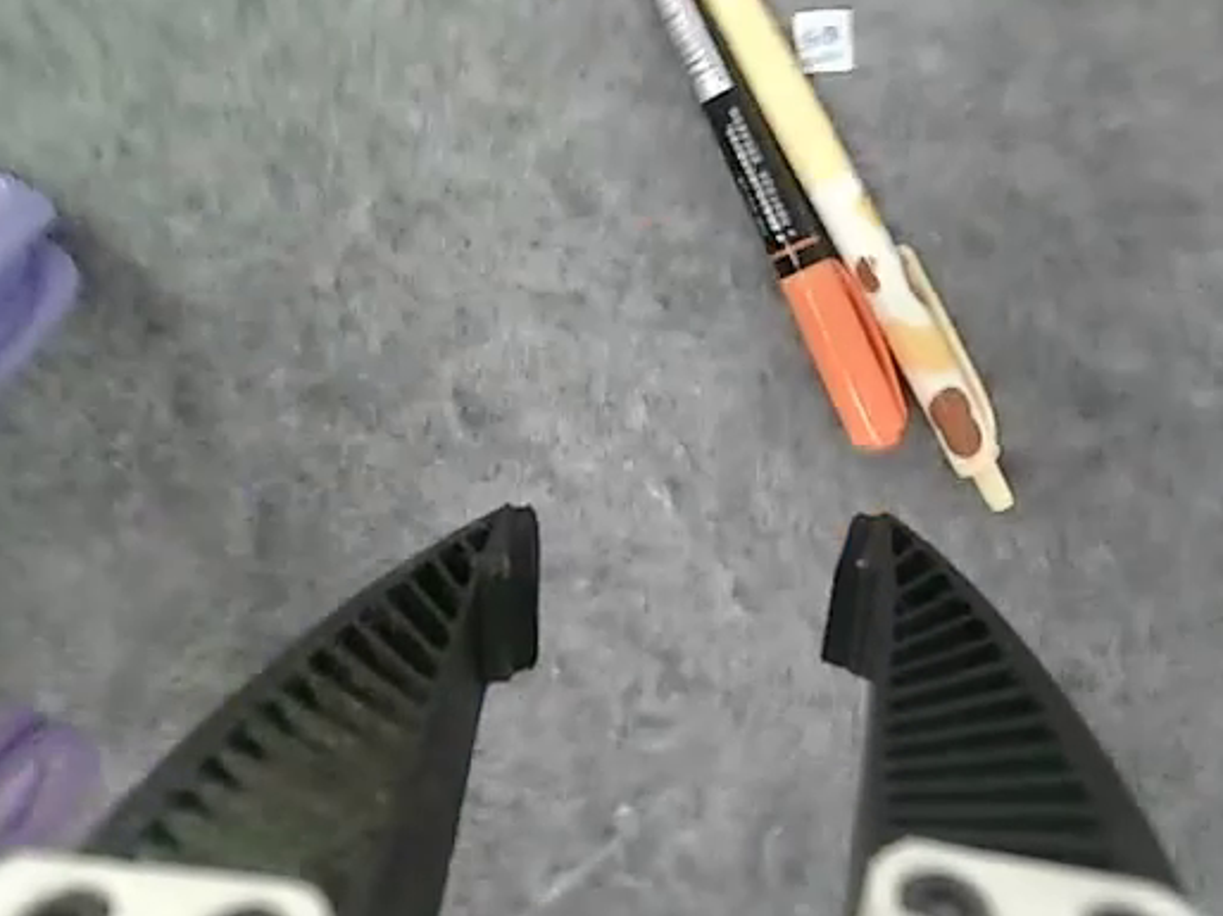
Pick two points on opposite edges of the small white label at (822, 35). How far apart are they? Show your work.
Actual span: about 1.4 cm
Endpoints: (821, 11), (825, 73)
Span in pixels = sqrt((825 - 821)^2 + (73 - 11)^2) = 62 px
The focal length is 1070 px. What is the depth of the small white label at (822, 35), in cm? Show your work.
Depth = focal length * actual span / span in pixels = 1070 * 1.4 / 62 = 24.2 cm
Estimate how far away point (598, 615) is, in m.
0.227
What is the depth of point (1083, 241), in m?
0.238
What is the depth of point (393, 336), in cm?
22.6
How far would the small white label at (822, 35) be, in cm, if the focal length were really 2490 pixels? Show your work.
Depth = focal length * actual span / span in pixels = 2490 * 1.4 / 62 = 56.2 cm
